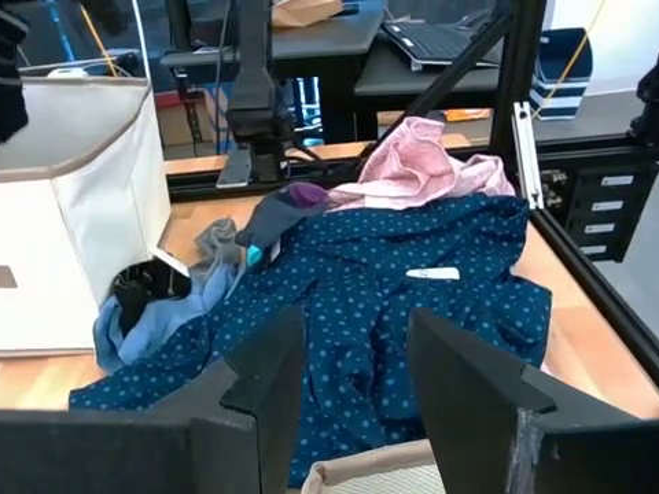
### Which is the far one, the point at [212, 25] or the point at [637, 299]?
the point at [637, 299]

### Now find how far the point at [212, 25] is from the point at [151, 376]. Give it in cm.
90.1 cm

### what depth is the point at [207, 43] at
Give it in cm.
104.7 cm

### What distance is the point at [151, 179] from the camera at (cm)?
58.1 cm

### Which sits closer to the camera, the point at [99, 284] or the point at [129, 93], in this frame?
the point at [99, 284]

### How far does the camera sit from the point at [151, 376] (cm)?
39.3 cm

